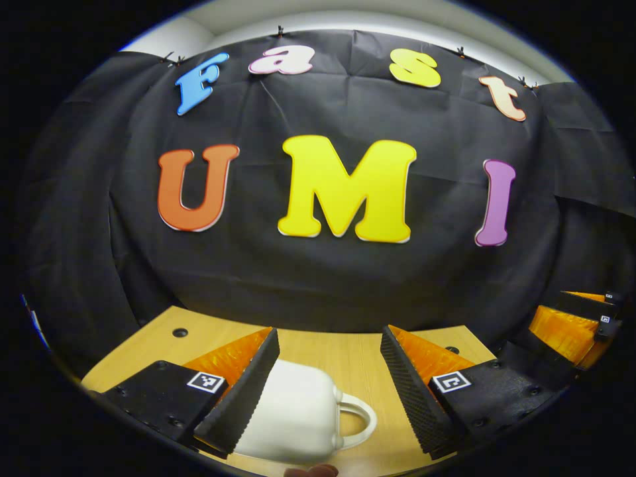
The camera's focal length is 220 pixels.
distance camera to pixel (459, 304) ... 53.2 centimetres
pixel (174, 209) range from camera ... 53.9 centimetres
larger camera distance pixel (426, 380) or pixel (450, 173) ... Pixel (450, 173)
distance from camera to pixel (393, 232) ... 51.0 centimetres
